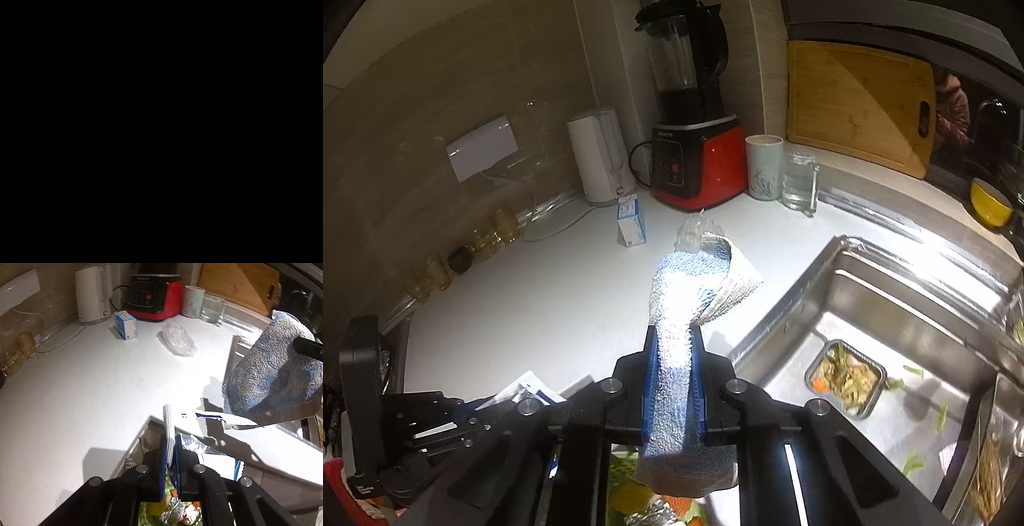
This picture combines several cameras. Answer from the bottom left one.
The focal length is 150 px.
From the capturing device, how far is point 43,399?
27.3cm

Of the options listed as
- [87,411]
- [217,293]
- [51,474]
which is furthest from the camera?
[217,293]

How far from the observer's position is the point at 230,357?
402 mm

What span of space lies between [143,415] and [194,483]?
20.3 cm

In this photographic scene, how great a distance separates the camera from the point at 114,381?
0.314 metres

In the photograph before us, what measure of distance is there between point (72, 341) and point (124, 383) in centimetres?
30.7

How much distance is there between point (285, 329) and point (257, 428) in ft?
0.677

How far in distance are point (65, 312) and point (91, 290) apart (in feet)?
0.647

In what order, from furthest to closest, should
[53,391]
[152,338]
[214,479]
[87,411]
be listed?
1. [152,338]
2. [53,391]
3. [87,411]
4. [214,479]

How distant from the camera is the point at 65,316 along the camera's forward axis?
512 millimetres

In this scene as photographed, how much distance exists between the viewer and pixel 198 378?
1.085 ft

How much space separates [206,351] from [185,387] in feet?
0.547

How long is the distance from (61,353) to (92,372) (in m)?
0.184

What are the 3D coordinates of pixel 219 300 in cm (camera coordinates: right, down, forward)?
(22.8, -38.4, 48.4)

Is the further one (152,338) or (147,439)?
(152,338)

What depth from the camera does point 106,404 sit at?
0.897 ft

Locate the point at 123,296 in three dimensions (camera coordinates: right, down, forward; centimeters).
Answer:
(-17.4, -43.8, 54.8)

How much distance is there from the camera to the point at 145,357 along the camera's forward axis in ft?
1.222

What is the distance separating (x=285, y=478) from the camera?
0.225 m

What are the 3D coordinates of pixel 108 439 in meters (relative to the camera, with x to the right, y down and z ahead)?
(-0.089, 0.073, 0.229)

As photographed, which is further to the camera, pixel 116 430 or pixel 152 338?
pixel 152 338

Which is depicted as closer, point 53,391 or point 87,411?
point 87,411

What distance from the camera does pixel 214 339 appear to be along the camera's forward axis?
46.2 centimetres
